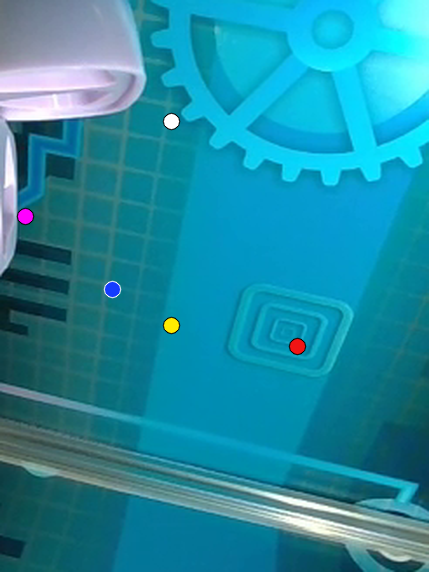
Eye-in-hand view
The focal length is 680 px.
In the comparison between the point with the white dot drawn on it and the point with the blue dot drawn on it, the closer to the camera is the point with the white dot drawn on it.
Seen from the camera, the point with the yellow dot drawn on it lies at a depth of 76 cm.
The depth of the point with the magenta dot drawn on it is 68 cm.
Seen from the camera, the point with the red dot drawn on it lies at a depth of 76 cm.
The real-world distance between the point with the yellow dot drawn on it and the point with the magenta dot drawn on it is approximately 20 cm.
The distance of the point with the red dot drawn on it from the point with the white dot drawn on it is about 29 cm.
